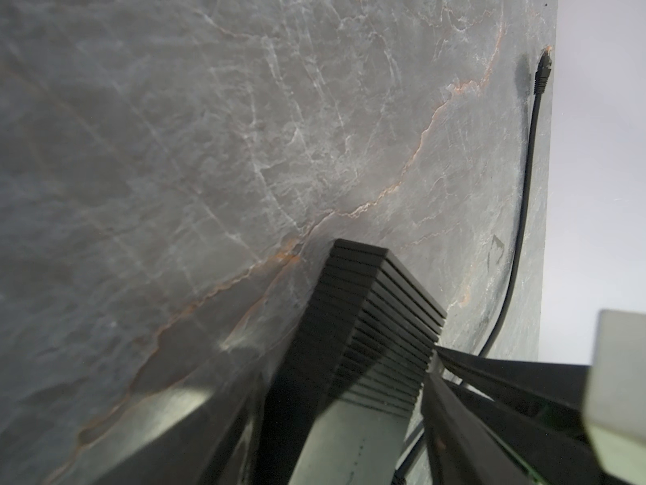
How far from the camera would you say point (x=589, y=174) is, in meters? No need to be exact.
~0.39 m
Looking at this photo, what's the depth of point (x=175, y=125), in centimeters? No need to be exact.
~8 cm
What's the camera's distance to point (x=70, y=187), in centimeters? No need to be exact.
~6 cm
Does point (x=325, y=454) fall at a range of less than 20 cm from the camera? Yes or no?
yes
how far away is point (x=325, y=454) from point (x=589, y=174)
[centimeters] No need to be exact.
~53 cm
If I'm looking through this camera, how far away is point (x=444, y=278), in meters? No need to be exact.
~0.19 m
